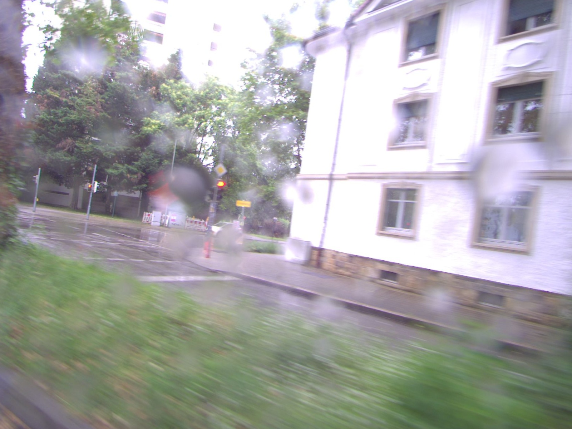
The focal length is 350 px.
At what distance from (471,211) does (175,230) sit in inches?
1056

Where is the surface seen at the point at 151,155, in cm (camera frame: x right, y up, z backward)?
(-1286, 541, -3306)

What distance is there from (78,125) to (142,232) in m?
11.1

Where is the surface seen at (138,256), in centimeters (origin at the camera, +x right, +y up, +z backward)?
(-495, -137, -1154)

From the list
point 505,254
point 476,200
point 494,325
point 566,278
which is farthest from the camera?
point 476,200

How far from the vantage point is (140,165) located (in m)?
32.8

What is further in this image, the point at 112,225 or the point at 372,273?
the point at 112,225

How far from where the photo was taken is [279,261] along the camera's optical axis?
51.6 feet

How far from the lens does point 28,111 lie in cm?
577

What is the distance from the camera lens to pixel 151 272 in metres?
8.95

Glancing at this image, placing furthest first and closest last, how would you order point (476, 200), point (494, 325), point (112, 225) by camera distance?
point (112, 225)
point (476, 200)
point (494, 325)

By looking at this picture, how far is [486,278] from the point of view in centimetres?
1042

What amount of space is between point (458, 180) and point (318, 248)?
19.7 ft

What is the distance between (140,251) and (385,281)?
29.9ft

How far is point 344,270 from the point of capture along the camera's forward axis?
44.9 ft

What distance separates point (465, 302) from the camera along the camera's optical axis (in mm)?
10615

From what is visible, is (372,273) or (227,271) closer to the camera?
(227,271)

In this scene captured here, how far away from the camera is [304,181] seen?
16.1 metres

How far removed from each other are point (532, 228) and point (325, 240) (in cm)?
712

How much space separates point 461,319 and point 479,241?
3188 millimetres

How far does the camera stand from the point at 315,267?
15.0m

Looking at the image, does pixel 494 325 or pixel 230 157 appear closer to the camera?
pixel 494 325

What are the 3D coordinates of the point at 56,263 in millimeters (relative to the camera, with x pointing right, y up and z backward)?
(-4133, -842, -6105)
